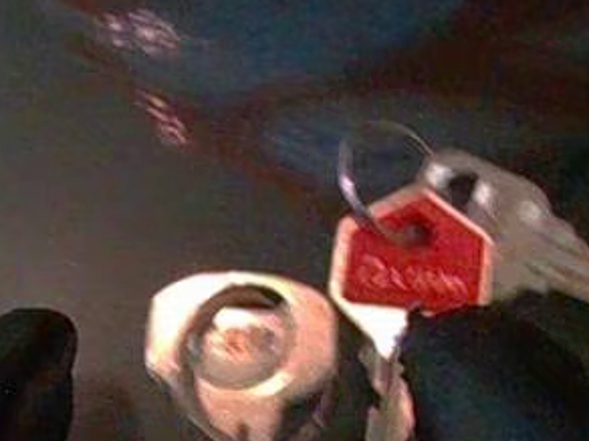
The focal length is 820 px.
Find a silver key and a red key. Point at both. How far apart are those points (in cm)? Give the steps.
Silver key: at (243, 347), depth ≈ 10.3 cm
Red key: at (434, 270), depth ≈ 10.8 cm
Difference in the image plane ≈ 2.8 cm
Depth difference = 10.8 - 10.3 = 0.5 cm
Distance = sqrt(difference in the image plane^2 + depth difference^2) = sqrt(2.8^2 + 0.5^2) = 2.8 cm
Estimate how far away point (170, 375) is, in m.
0.102
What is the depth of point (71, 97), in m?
0.133
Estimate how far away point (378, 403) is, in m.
0.103
